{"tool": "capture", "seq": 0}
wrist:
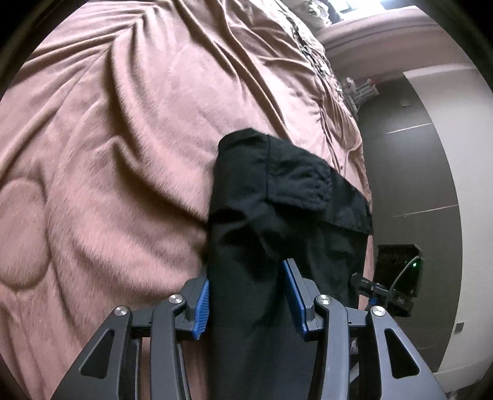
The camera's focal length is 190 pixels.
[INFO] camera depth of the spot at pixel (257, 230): 10.2 cm
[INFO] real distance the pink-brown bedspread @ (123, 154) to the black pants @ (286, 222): 10.3 cm
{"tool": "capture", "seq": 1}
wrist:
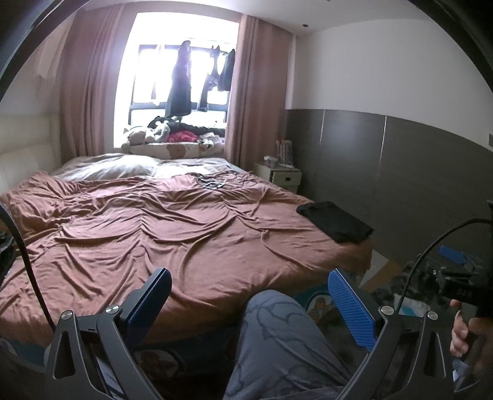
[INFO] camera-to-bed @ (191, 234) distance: 57.1 cm
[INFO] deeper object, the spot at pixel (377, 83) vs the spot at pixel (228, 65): The spot at pixel (228, 65)
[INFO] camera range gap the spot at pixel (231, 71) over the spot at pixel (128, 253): 134.7 cm
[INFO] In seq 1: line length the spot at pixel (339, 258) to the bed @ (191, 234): 47.3 cm
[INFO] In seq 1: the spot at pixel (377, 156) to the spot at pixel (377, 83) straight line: 67.8 cm
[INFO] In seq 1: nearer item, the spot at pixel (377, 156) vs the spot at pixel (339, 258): The spot at pixel (339, 258)
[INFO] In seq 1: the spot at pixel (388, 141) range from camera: 109.7 cm
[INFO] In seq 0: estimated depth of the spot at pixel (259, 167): 11.1 cm
